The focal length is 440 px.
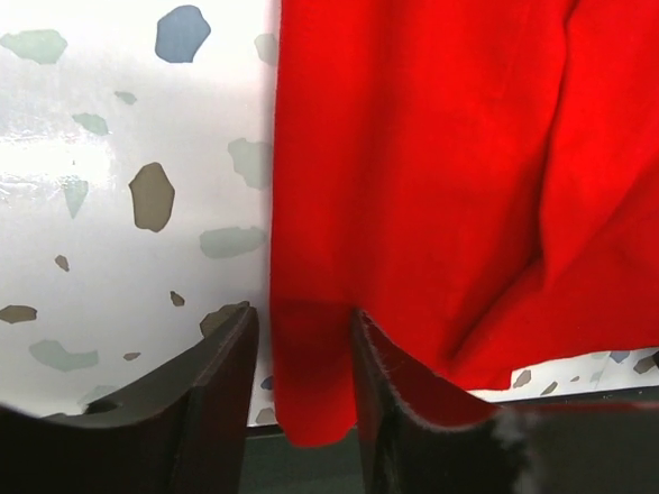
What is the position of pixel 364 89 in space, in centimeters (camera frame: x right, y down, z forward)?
(1.0, -4.6, 12.9)

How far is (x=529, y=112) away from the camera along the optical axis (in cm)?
14.7

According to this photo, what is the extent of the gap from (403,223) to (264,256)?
4.8 centimetres

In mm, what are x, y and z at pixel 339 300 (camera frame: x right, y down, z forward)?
(3, 18, 152)

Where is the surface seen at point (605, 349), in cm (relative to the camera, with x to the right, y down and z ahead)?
(13.2, 4.9, 20.8)

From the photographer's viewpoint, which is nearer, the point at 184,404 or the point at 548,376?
the point at 184,404

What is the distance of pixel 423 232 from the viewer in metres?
0.152

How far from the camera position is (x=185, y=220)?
13.2 cm

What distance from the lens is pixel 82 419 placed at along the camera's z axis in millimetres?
61

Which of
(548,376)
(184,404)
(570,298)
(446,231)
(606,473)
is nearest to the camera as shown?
(606,473)

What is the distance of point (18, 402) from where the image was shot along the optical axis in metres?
0.138

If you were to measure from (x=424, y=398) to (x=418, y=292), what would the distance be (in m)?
0.086

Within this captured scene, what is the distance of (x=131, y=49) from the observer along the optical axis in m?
0.111

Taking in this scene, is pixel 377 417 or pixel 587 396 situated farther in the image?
pixel 587 396

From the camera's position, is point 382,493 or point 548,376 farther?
point 548,376

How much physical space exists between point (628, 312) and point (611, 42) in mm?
119

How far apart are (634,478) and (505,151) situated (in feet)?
0.443

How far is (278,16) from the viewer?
118 mm

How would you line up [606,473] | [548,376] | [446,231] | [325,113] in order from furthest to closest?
[548,376]
[446,231]
[325,113]
[606,473]

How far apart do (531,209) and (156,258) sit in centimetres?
13.4

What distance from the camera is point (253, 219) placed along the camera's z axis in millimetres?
138

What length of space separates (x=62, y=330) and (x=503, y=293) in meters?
0.158

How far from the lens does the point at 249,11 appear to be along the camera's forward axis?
4.55 inches
